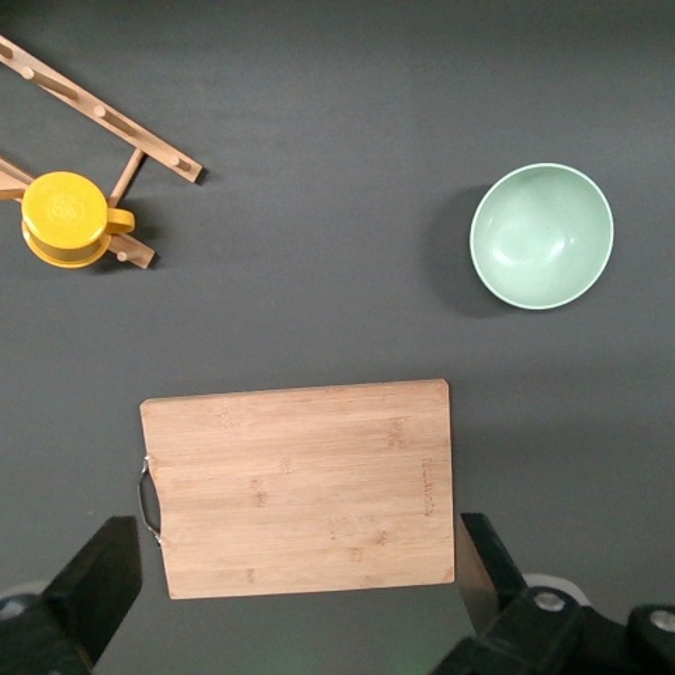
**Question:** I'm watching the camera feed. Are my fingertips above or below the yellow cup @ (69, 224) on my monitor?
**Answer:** Below

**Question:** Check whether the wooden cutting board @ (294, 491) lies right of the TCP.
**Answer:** No

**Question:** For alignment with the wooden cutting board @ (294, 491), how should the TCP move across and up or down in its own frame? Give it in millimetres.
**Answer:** Left by 35 mm; down by 139 mm

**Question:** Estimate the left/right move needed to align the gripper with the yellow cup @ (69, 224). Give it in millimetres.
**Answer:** Left by 214 mm

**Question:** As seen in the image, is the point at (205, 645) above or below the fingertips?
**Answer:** Below

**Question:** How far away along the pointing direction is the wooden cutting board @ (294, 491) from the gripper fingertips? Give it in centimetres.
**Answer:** 42.7 cm

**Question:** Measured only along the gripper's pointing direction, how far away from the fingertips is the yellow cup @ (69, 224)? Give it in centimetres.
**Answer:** 30.7 cm

